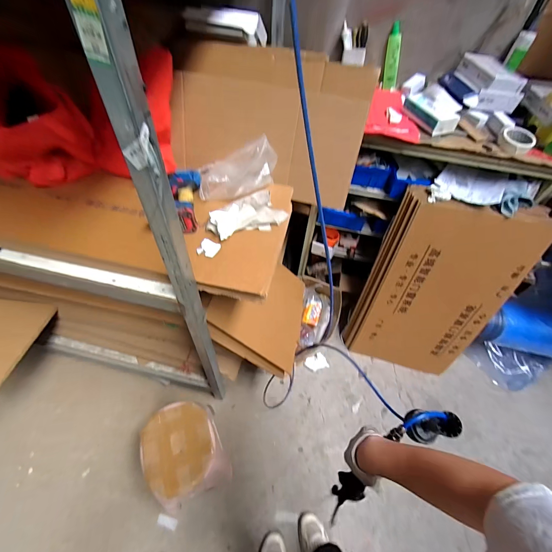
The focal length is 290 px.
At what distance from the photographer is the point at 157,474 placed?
1011mm

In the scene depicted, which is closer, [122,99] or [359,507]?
[122,99]

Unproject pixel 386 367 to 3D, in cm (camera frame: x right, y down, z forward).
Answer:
(60.8, 50.1, 157.3)

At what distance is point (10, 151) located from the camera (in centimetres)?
85.1

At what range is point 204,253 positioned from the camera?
789mm

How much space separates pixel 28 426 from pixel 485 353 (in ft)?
7.868

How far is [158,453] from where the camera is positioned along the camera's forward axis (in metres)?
1.045

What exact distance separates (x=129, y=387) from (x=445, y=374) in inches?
64.76

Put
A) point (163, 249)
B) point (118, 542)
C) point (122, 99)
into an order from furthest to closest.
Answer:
point (118, 542)
point (163, 249)
point (122, 99)

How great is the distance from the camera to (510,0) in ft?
2.927

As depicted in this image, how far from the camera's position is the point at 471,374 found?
158.3 cm

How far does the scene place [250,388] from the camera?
4.775 ft

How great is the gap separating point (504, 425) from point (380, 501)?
2.641 feet

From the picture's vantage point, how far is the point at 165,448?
1.058 metres

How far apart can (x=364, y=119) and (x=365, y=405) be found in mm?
1299

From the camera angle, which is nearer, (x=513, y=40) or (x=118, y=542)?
(x=513, y=40)

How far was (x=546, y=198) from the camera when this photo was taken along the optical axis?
963 millimetres

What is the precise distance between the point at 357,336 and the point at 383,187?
77.4 centimetres

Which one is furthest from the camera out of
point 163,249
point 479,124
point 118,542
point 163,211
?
point 118,542

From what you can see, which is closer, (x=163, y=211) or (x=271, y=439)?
(x=163, y=211)

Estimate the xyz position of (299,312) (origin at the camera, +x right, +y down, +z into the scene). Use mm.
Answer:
(106, 165, 1312)

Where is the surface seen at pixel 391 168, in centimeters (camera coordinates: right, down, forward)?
(43.5, -40.3, 107.6)

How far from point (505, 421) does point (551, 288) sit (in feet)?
2.371
